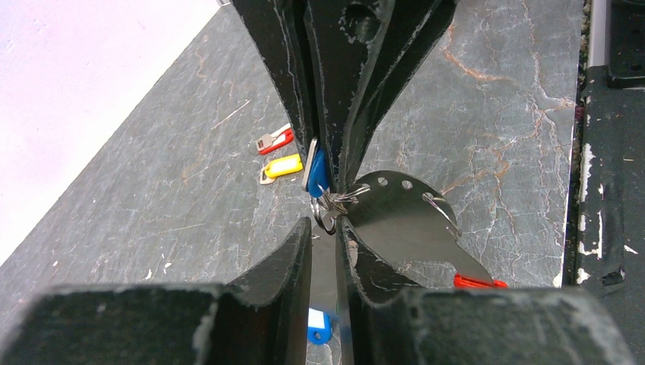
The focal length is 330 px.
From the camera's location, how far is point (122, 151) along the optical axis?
550 millimetres

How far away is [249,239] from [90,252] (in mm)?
255

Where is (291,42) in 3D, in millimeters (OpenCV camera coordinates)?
(-9, -35, 80)

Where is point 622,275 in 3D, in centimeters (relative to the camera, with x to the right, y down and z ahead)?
(15.9, 4.9, 17.5)

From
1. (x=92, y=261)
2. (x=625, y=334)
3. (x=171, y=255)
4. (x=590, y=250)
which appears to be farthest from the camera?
(x=92, y=261)

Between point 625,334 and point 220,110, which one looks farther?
point 220,110

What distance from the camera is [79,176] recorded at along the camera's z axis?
56.7cm

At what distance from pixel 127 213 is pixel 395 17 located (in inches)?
17.69

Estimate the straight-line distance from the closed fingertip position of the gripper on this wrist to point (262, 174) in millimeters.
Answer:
217

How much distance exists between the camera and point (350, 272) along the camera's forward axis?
0.086 metres

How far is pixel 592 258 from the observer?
0.185m

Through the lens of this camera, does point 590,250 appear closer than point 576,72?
Yes

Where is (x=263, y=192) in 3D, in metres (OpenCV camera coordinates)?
(-0.066, 0.009, 0.338)

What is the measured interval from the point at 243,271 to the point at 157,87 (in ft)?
1.709

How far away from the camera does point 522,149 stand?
0.241m

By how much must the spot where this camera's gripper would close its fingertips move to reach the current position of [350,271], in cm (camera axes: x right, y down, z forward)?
(0.8, 0.4, -6.3)

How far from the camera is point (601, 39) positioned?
262 millimetres

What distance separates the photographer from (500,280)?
0.196m

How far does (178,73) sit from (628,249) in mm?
704

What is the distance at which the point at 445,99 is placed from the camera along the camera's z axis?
0.989 ft

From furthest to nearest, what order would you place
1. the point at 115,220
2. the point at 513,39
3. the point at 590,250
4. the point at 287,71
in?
the point at 115,220 → the point at 513,39 → the point at 590,250 → the point at 287,71

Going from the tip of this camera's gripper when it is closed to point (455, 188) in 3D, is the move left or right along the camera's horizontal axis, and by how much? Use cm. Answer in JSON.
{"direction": "right", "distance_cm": 9.8}

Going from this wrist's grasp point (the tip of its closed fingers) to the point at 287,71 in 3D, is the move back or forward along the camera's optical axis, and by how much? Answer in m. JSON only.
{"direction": "back", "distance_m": 0.060}

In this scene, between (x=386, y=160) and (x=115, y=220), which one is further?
(x=115, y=220)

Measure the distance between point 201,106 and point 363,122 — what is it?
1.507 ft

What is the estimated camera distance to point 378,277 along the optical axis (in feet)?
0.269

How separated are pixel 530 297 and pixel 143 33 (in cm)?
82.1
